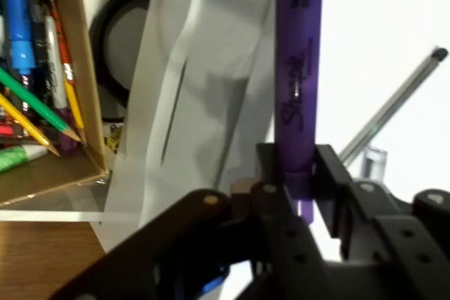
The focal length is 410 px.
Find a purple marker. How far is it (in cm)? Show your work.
Pixel: (301, 75)
Endpoints: (275, 74), (317, 74)
Apparent size = 317 − 275 = 42 px
Actual size ≈ 1.5 cm
Distance = focal length × actual size / apparent size = 410 × 1.5 / 42 = 14.6 cm
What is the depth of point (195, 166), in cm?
29.8
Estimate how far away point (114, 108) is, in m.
0.561
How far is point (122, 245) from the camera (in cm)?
10.0
